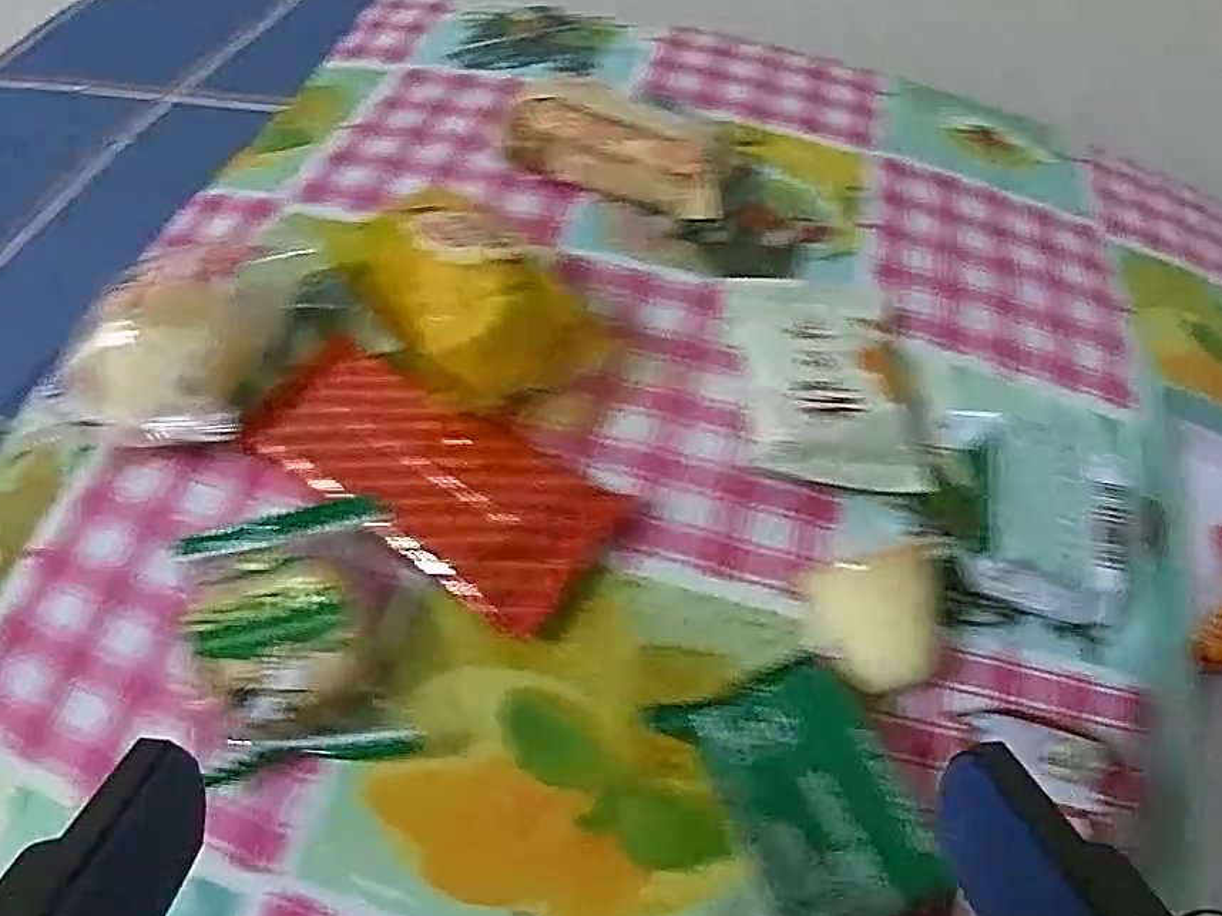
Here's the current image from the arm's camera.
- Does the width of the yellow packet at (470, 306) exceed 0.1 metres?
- no
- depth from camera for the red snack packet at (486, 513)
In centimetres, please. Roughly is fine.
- 25 centimetres, roughly.
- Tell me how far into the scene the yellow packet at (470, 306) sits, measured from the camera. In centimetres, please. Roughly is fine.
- Around 26 centimetres.
